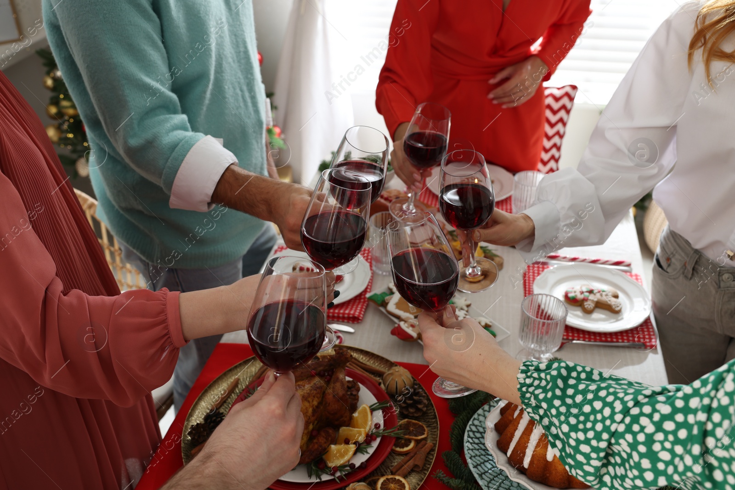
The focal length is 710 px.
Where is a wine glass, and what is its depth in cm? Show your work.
Position in the image: (426, 275)
Opposite edges: (412, 219), (454, 397)
Span in the image = sqrt((454 - 412)**2 + (397 - 219)**2) = 183 px
Real span ~ 20.9 cm
Depth = focal length * real span / span in the image = 710 * 20.9 / 183 = 81.1 cm
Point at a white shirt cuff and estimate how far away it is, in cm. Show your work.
Position in the image: (200, 175)
Opposite edges: (181, 209), (220, 139)
Span in the image = sqrt((220 - 181)**2 + (209 - 139)**2) = 80 px
Real span ~ 11.7 cm
Depth = focal length * real span / span in the image = 710 * 11.7 / 80 = 103.8 cm
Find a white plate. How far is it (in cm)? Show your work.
Position in the image: (470, 312)
Opposite edges: (367, 295), (509, 333)
Span in the image = sqrt((509 - 367)**2 + (333 - 295)**2) = 147 px
Real span ~ 21.4 cm
Depth = focal length * real span / span in the image = 710 * 21.4 / 147 = 103.4 cm
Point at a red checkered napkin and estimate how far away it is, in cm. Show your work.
Position in the image: (597, 337)
Opposite edges: (523, 281), (654, 346)
Span in the image = sqrt((654 - 523)**2 + (346 - 281)**2) = 146 px
Real span ~ 20.8 cm
Depth = focal length * real span / span in the image = 710 * 20.8 / 146 = 101.2 cm
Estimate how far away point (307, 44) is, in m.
2.082
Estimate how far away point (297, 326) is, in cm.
72.5
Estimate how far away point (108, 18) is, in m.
0.985
